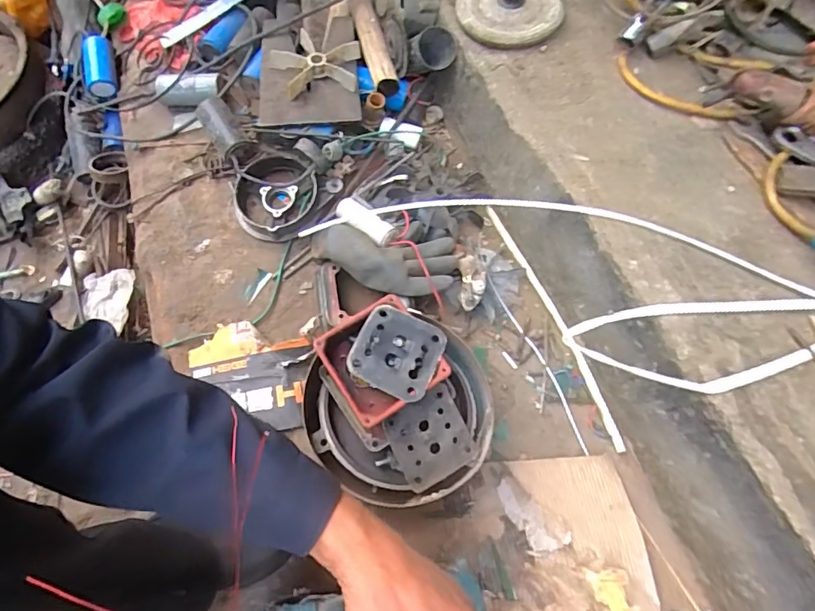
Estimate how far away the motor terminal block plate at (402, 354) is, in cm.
50.9
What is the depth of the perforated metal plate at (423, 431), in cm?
49.2
